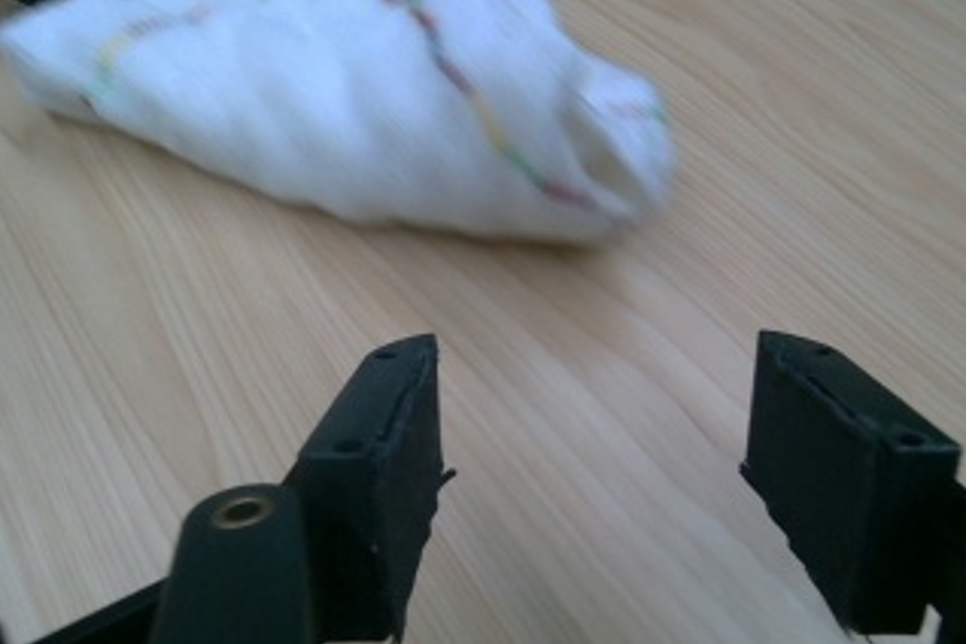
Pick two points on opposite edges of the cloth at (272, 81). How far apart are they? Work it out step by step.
Actual size: about 19.5 cm
Edge pixels: (8, 57), (664, 118)
Size in the image = sqrt((664 - 8)^2 + (118 - 57)^2) = 659 px
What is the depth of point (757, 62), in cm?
26.0
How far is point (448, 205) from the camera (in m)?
0.181
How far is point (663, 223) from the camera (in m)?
0.211
